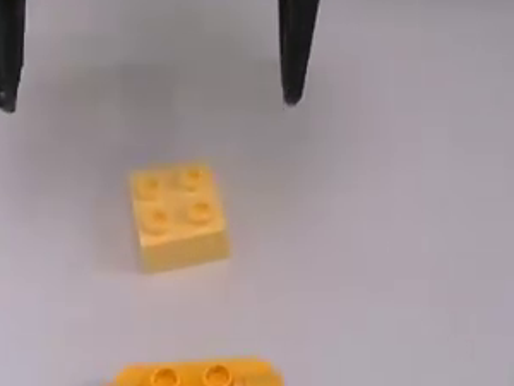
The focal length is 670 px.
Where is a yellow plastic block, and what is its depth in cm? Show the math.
Pixel: (177, 199)
Opposite edges: (171, 167), (187, 265)
Size in pixels = √((187 − 171)² + (265 − 167)²) = 99 px
Actual size ≈ 3.9 cm
Distance = focal length × actual size ÷ size in pixels = 670 × 3.9 ÷ 99 = 26.4 cm
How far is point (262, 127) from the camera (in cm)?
30.1
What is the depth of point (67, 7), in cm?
37.3
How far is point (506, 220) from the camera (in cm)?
25.9
